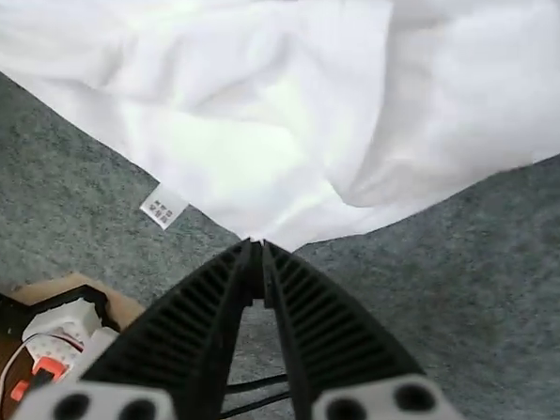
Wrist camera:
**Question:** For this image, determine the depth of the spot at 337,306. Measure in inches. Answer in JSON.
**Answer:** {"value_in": 4.0}

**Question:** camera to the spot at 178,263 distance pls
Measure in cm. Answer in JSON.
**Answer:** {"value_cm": 23.3}

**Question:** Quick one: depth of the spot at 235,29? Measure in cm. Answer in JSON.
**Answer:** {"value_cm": 14.9}

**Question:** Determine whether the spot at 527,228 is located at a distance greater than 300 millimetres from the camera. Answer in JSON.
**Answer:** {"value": false}

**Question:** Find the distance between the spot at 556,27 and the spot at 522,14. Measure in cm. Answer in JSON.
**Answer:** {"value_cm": 1.2}

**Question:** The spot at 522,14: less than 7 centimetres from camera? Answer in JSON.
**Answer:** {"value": false}

